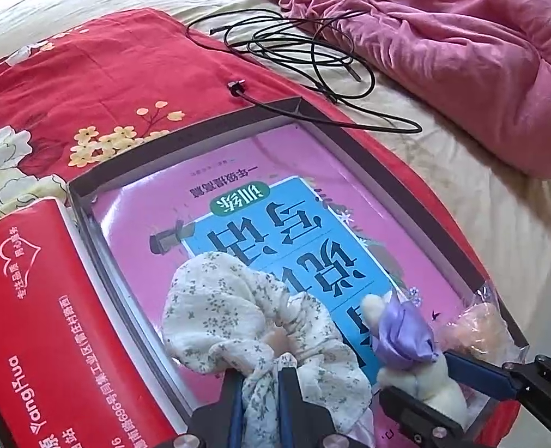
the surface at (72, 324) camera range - 4.3 in.
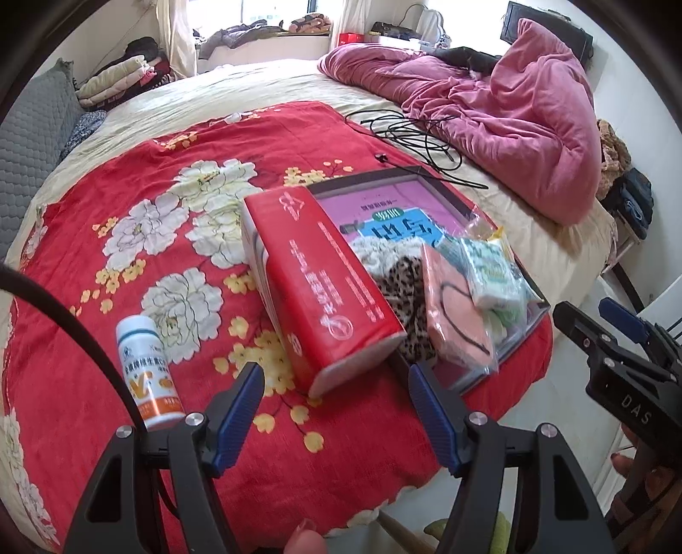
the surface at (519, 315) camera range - 9.0 in.
